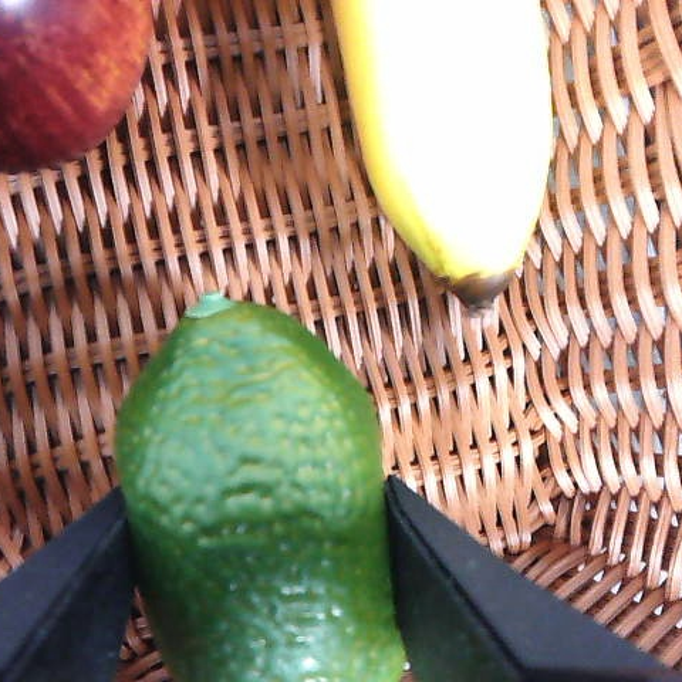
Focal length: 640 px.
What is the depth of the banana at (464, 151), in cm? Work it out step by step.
Real size ≈ 3.7 cm
Opposite edges: (362, 158), (552, 146)
Apparent size = sqrt((552 - 362)^2 + (158 - 146)^2) = 190 px
Depth = focal length * real size / apparent size = 640 * 3.7 / 190 = 12.5 cm
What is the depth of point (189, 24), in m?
0.155
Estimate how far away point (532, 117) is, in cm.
12.3
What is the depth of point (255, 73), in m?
0.157
